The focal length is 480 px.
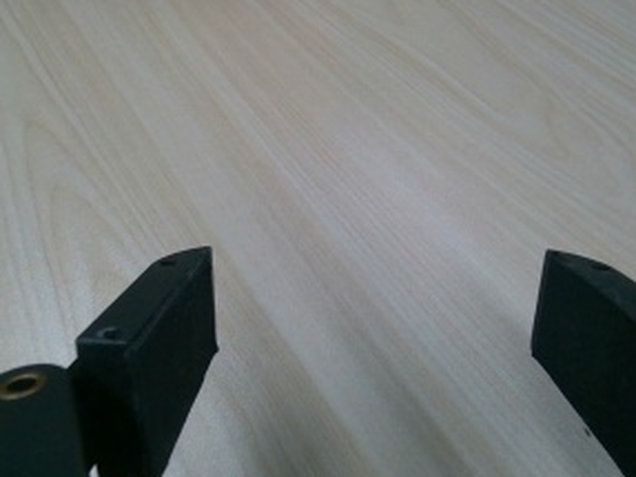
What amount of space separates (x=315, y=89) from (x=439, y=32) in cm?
7.2

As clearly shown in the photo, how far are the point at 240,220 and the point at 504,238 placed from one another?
88 millimetres

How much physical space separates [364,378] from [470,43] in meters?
0.166

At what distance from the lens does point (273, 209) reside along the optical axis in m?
0.166

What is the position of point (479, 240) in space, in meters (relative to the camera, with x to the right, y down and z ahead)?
(0.054, 0.001, 0.158)

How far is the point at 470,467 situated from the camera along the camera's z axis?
119 millimetres

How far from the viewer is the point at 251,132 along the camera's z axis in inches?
7.38

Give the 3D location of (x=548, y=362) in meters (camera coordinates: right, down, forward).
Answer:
(0.046, 0.025, 0.095)

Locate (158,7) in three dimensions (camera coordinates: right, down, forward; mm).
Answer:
(-78, -113, 238)

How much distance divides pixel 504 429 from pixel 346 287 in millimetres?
58

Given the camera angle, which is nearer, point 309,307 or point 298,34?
point 309,307

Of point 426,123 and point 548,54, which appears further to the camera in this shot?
point 548,54

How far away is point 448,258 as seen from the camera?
0.506ft

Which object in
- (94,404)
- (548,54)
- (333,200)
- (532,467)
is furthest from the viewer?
(548,54)

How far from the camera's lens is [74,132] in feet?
0.618

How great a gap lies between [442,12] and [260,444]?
21.3 cm

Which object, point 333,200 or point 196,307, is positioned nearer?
point 196,307

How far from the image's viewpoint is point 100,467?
0.069 m

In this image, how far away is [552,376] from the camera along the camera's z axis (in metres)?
0.093

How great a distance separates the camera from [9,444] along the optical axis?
2.06 inches

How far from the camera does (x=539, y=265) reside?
0.500 ft

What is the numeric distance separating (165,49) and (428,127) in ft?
0.405

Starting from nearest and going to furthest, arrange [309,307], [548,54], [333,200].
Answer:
[309,307], [333,200], [548,54]
